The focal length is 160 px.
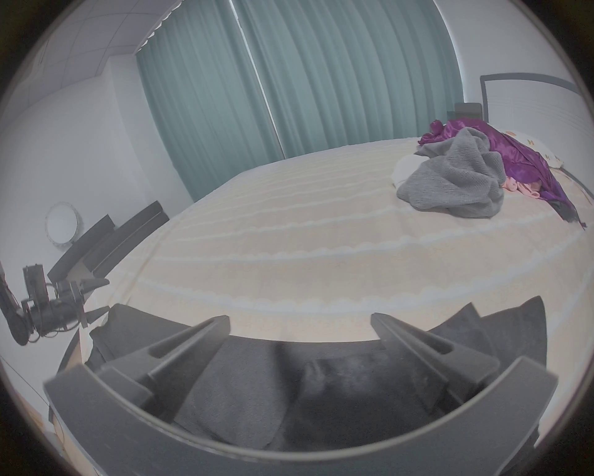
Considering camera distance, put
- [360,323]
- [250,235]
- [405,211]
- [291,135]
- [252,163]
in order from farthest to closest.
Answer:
1. [252,163]
2. [291,135]
3. [250,235]
4. [405,211]
5. [360,323]

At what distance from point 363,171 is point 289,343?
44.5 centimetres

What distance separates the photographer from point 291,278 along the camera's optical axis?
0.184m

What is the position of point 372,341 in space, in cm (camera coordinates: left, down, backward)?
(-5.7, 7.8, -10.1)

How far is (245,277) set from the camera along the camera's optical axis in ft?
0.677

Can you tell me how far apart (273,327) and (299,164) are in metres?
0.763

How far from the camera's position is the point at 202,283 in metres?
0.221

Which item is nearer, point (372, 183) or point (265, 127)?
point (372, 183)

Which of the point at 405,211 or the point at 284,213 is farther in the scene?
the point at 284,213

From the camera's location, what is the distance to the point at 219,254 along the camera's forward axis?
274 millimetres

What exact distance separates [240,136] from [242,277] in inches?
64.25

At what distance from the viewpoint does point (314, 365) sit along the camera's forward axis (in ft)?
0.316

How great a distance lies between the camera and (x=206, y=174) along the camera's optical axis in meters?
1.730

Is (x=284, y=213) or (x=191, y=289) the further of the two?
(x=284, y=213)

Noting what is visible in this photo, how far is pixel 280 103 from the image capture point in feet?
3.644

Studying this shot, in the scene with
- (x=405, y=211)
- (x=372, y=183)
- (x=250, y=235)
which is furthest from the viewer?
(x=372, y=183)

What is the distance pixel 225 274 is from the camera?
0.731 ft

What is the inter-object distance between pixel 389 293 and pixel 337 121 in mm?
1406

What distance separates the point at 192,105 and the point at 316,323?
217.2cm

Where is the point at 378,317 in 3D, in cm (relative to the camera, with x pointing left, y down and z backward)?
(-4.9, 4.8, -8.4)

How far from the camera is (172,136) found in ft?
4.877

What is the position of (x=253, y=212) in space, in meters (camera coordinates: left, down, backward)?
(0.109, -0.065, -0.390)

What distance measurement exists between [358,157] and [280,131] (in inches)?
39.38
